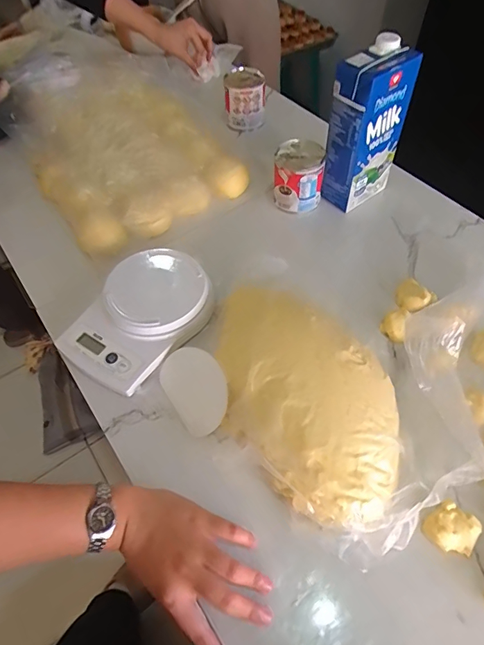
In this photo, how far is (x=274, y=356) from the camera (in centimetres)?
42.8

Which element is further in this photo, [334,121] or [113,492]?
[334,121]

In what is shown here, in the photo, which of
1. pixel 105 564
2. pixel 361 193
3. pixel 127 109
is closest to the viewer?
pixel 361 193

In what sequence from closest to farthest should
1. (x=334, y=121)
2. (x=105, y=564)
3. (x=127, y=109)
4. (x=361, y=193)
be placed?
1. (x=334, y=121)
2. (x=361, y=193)
3. (x=127, y=109)
4. (x=105, y=564)

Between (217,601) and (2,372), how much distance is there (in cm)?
131.9

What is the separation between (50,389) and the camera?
1.294 m

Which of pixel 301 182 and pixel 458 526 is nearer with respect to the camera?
pixel 458 526

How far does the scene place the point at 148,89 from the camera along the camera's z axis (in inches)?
28.23

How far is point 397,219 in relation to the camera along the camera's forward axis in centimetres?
61.6

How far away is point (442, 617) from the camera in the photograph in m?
0.353

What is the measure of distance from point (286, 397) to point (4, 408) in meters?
1.328

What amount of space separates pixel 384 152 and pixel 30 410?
1.352 m

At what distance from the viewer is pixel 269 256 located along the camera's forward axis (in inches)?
21.05

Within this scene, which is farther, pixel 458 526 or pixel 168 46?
pixel 168 46

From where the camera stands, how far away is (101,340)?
0.490 m

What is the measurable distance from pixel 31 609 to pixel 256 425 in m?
0.999

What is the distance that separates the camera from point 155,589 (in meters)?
0.341

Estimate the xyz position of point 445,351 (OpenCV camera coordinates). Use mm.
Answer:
(203, 29, 416)

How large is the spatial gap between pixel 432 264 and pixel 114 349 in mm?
424

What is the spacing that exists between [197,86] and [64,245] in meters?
0.502

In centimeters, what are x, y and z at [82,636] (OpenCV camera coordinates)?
(-28.6, 56.1, 74.4)

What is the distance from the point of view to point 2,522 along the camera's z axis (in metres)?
0.309

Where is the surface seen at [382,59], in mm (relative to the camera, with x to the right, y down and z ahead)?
(161, -302, 478)
